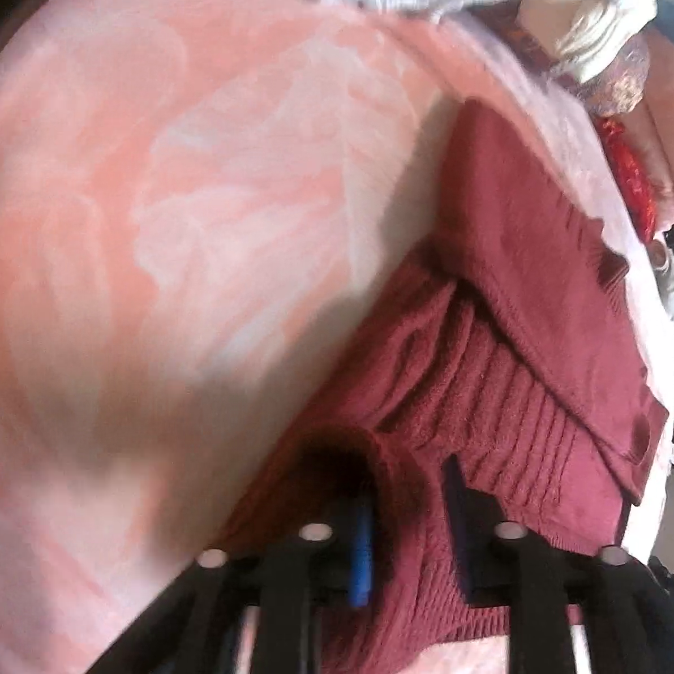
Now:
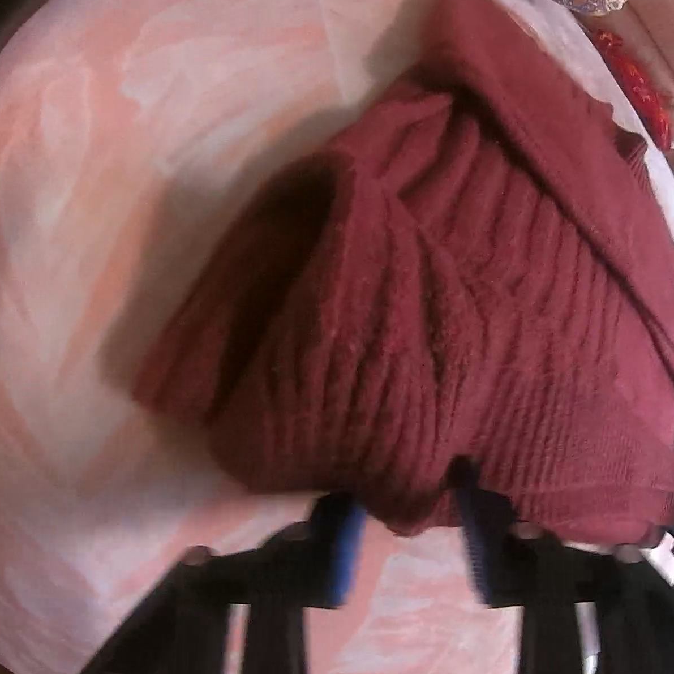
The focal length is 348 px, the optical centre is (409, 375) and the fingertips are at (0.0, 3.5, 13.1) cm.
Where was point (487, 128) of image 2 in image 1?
[480, 311]
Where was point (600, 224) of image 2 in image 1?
[566, 381]
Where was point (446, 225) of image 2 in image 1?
[432, 427]
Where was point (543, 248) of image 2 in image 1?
[510, 421]
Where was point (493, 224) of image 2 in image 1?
[471, 413]
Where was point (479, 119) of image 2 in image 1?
[475, 305]
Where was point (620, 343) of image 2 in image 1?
[569, 473]
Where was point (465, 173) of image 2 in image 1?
[454, 372]
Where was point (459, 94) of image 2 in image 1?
[461, 283]
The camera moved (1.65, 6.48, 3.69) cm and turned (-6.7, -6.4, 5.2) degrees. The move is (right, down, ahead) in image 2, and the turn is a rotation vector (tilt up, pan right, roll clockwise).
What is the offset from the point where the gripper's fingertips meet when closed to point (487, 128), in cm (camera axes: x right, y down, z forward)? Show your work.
In image 1: (480, 311)
Lens distortion: too large to triangulate
Estimated depth ≈ 14.0 cm
Right of the camera ≈ 3.9 cm
Down from the camera ≈ -12.5 cm
From the fingertips = (right, down, depth) − fingertips = (3.9, -12.5, 14.0) − (0.0, 3.5, 13.1) = (3.9, -16.0, 0.9) cm
Between the fingers? no
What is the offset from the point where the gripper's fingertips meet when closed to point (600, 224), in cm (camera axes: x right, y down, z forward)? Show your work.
In image 1: (566, 381)
Lens distortion: too large to triangulate
Estimated depth ≈ 19.6 cm
Right of the camera ≈ 13.1 cm
Down from the camera ≈ -10.3 cm
From the fingertips = (right, down, depth) − fingertips = (13.1, -10.3, 19.6) − (0.0, 3.5, 13.1) = (13.1, -13.8, 6.5) cm
Between the fingers? no
